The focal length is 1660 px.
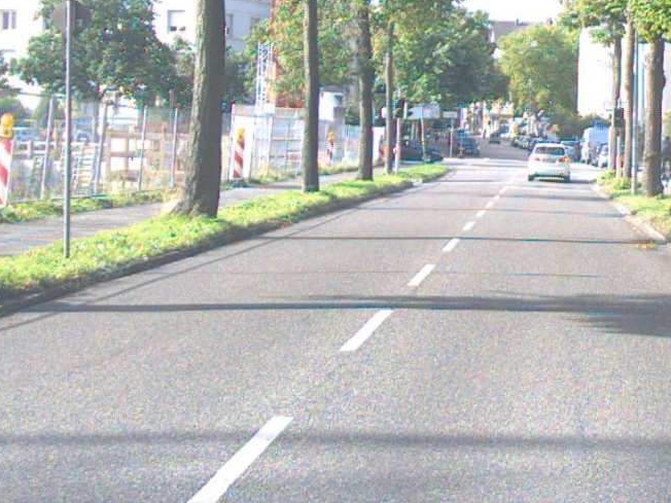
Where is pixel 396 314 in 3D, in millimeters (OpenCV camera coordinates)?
(569, 552, 15421)

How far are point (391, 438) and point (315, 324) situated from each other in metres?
5.75

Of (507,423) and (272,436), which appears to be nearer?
(272,436)

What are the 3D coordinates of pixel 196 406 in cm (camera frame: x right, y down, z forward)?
(-80, 86, 1014)

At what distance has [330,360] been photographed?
1207cm

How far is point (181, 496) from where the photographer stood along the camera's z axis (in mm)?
7452

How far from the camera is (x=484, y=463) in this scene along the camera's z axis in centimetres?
820

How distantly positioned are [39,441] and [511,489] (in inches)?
109

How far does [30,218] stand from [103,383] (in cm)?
1791

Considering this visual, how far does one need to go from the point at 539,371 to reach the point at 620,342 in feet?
6.88

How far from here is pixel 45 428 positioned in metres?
9.42

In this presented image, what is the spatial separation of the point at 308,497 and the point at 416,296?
1009 cm

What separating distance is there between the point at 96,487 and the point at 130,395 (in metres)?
2.79

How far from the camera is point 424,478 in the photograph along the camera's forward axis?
7.84m

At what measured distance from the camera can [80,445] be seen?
8926mm

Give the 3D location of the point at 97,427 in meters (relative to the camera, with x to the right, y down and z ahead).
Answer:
(-1.26, 0.90, 9.41)

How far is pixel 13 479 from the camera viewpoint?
8173 mm

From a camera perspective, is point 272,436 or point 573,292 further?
point 573,292

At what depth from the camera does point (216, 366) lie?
39.0ft

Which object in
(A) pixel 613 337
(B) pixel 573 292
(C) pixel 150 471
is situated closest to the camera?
(C) pixel 150 471

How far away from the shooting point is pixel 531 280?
1984 cm

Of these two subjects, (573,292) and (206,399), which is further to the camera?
(573,292)

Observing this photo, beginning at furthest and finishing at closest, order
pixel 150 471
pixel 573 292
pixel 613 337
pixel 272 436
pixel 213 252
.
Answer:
pixel 213 252, pixel 573 292, pixel 613 337, pixel 272 436, pixel 150 471
